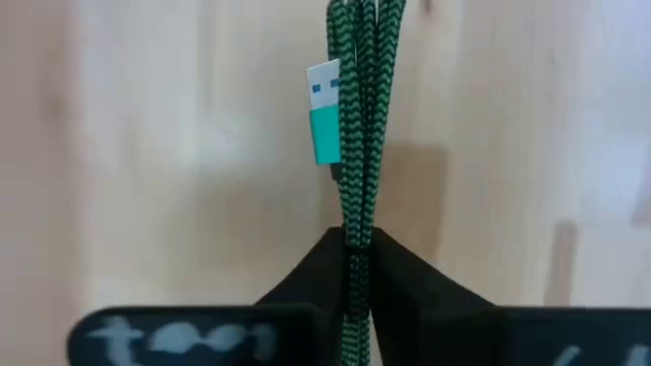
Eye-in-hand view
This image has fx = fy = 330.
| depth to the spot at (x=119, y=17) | 11cm |
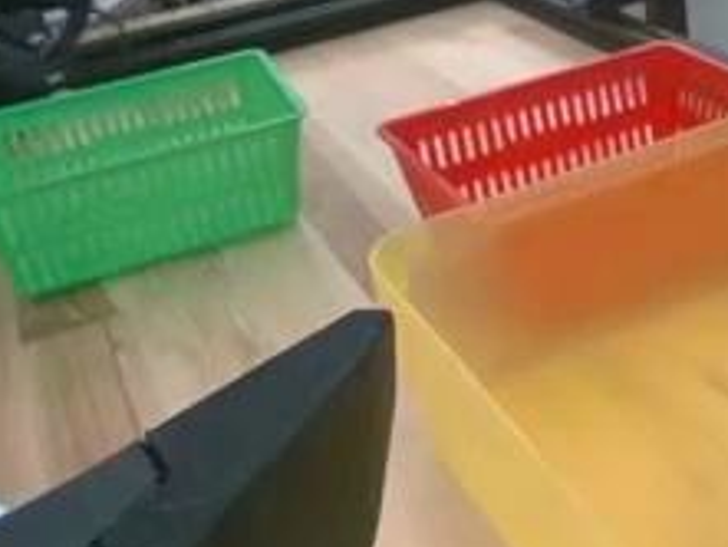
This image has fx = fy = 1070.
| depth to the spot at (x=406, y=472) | 35cm |
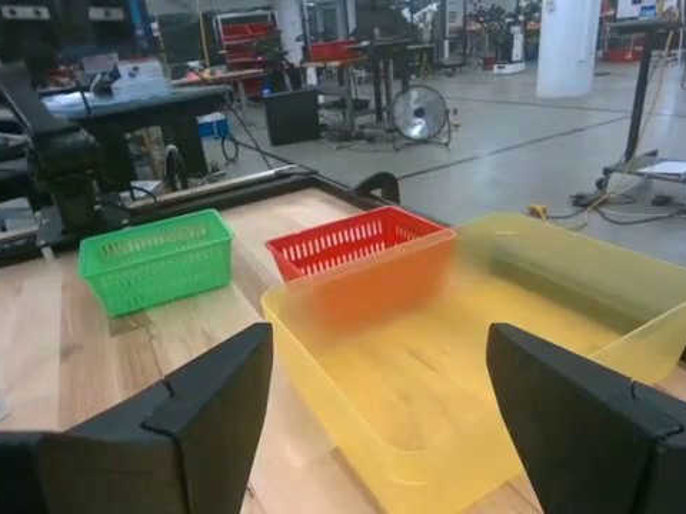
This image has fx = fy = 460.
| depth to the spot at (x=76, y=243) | 65cm |
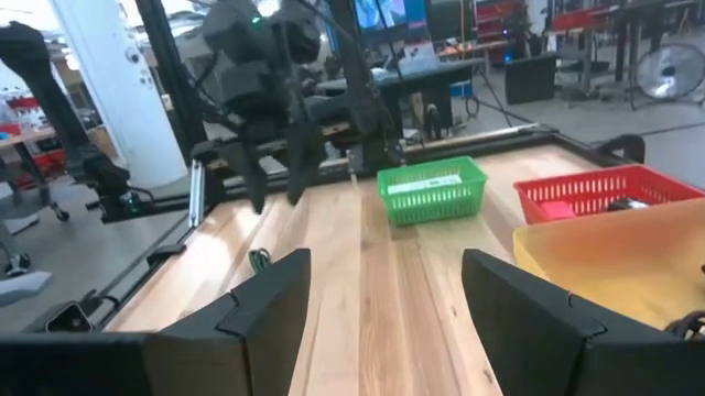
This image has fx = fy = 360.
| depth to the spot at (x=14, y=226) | 360cm |
